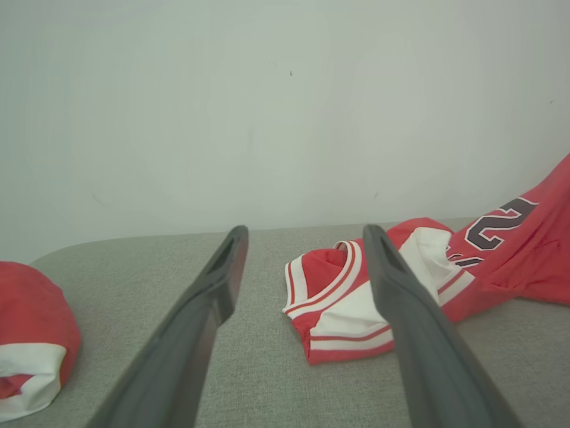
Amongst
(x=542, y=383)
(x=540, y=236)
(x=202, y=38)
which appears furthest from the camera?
(x=202, y=38)

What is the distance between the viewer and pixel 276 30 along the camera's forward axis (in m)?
0.525

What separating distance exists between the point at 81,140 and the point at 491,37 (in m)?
0.823

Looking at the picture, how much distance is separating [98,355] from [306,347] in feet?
0.617

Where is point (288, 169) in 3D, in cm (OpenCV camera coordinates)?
(0.8, -9.3, 61.6)

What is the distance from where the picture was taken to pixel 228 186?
0.623 meters

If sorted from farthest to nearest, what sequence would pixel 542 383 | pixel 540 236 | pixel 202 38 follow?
pixel 202 38 → pixel 540 236 → pixel 542 383

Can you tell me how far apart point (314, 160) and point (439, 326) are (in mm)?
566

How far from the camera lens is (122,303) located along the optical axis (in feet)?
1.061

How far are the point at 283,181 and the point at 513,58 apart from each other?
0.532 metres

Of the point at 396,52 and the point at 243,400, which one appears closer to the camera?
the point at 243,400

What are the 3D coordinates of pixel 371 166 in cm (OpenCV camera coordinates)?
(18.8, -10.4, 62.2)

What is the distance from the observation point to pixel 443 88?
0.571m

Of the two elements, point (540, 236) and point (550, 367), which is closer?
point (550, 367)

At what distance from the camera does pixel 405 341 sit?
0.070m

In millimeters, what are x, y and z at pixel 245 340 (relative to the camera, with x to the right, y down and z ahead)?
(-36, 116, 263)

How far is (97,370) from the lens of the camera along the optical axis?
0.245m

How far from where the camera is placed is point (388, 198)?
651 millimetres

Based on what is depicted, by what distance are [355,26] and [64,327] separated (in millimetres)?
608

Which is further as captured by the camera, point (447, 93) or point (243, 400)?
point (447, 93)

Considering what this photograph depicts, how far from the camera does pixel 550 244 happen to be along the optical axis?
29.7cm

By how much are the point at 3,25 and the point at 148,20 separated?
0.249 meters

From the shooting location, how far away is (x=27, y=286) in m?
0.238
